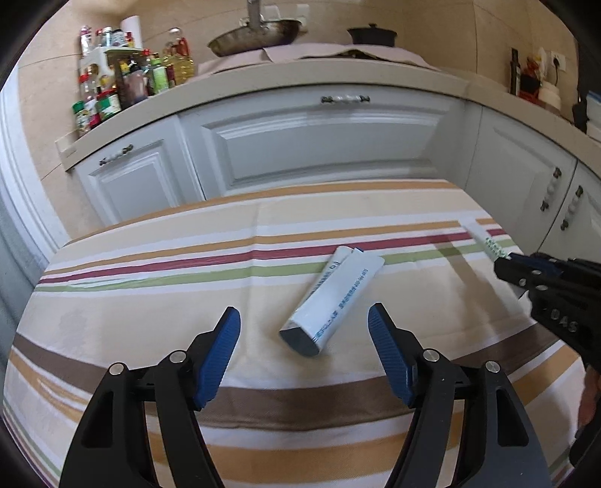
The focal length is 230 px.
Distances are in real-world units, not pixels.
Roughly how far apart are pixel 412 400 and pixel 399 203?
233 millimetres

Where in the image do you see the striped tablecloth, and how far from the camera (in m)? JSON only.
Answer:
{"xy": [150, 300], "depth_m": 0.175}

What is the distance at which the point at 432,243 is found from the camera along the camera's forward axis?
0.201m

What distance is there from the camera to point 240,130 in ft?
1.558

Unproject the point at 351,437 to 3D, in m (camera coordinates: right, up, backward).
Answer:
(0.027, -0.103, -0.096)

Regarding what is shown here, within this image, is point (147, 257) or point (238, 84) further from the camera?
point (238, 84)

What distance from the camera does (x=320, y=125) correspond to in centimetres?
49.7

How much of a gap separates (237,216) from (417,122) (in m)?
0.565

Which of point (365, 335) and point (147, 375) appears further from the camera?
point (365, 335)

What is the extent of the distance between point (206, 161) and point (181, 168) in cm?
6.7

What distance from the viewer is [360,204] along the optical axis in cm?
25.5

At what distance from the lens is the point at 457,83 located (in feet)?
1.322

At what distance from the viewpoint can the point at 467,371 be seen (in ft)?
0.216

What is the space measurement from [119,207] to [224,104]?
428 millimetres

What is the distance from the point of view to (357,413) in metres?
0.106

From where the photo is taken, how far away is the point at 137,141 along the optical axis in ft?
1.344

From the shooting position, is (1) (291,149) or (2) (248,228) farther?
(1) (291,149)

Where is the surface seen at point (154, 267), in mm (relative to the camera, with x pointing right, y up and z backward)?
(-157, -16, -207)
